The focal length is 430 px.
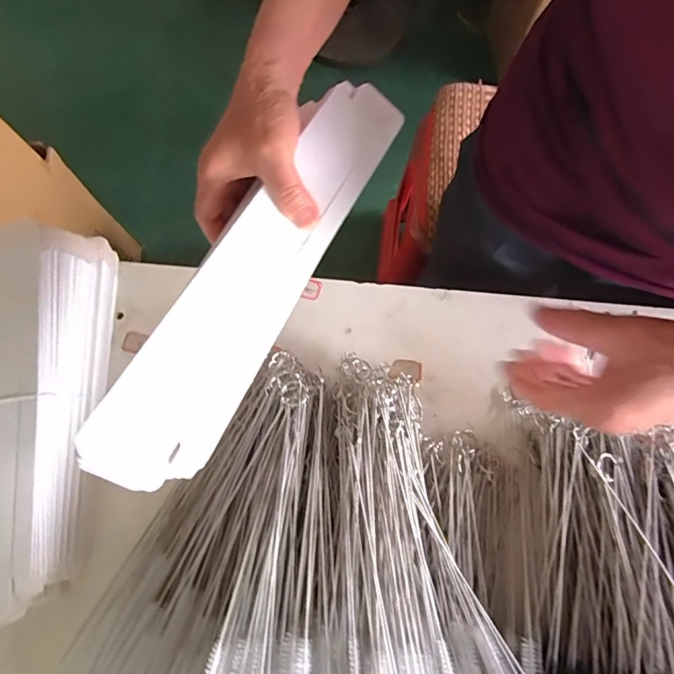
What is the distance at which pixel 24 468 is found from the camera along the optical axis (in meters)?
0.38

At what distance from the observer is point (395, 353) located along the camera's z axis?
0.48 meters

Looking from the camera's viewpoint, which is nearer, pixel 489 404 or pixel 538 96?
pixel 538 96

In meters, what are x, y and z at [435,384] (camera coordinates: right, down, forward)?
(0.108, 0.052, 0.468)

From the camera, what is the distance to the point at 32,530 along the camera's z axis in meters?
0.37

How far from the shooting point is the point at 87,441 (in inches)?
9.84

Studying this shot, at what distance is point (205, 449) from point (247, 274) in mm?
126

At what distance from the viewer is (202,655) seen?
1.063ft

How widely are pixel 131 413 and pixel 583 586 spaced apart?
0.39 meters

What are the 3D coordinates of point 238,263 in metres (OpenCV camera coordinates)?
(-0.072, -0.053, 0.313)

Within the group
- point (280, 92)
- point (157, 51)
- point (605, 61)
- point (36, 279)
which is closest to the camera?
point (605, 61)

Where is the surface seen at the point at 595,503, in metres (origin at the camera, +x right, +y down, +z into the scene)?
(0.239, 0.153, 0.396)

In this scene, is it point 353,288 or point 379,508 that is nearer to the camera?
point 379,508

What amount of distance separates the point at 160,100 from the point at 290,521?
1.55m

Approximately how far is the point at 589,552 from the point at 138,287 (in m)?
0.54

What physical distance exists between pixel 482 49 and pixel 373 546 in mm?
1715

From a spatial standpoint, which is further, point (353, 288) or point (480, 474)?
point (353, 288)

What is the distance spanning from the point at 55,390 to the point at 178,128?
1380 mm

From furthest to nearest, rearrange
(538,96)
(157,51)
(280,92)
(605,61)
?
(157,51), (538,96), (280,92), (605,61)

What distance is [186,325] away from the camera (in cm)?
28.9

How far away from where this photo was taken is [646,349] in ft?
0.89

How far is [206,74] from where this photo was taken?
57.20 inches

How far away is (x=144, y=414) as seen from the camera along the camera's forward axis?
0.26 metres
